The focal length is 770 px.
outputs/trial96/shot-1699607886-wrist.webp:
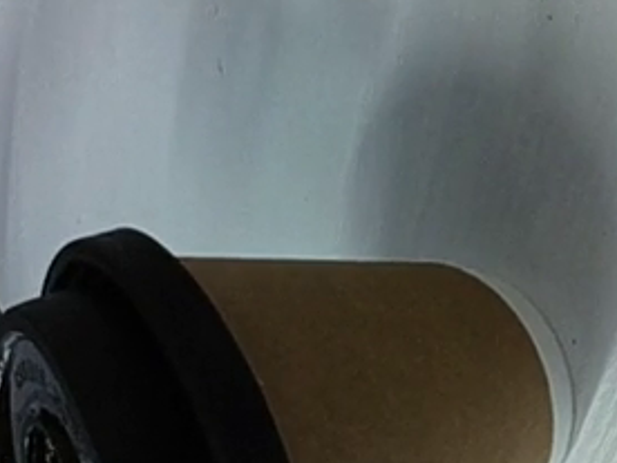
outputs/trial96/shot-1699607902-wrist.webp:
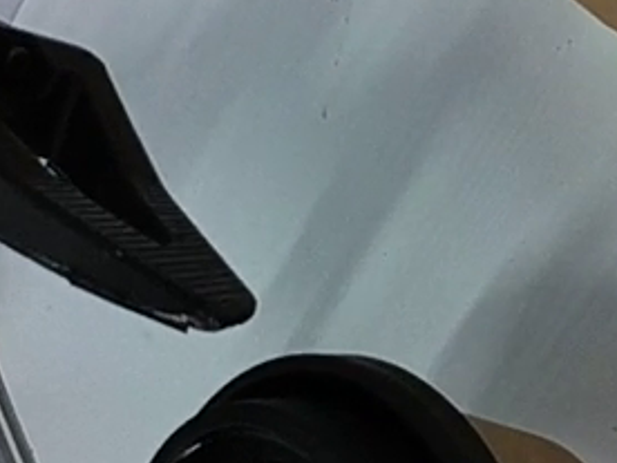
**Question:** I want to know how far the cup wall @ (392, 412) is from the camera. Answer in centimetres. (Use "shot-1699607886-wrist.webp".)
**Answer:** 12.0

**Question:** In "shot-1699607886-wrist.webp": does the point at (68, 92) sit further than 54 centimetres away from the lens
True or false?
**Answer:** False.

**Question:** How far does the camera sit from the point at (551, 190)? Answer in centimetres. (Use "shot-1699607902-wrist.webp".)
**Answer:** 21.3

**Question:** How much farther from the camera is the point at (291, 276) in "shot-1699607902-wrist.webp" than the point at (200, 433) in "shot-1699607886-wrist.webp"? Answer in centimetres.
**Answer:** 17.6

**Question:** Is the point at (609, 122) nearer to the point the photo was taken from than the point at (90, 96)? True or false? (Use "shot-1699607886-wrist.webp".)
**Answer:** True.

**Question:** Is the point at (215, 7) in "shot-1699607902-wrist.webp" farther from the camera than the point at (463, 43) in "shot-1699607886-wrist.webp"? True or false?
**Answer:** True.

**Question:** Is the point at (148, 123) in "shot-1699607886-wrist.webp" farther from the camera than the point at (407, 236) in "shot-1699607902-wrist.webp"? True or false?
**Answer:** True.

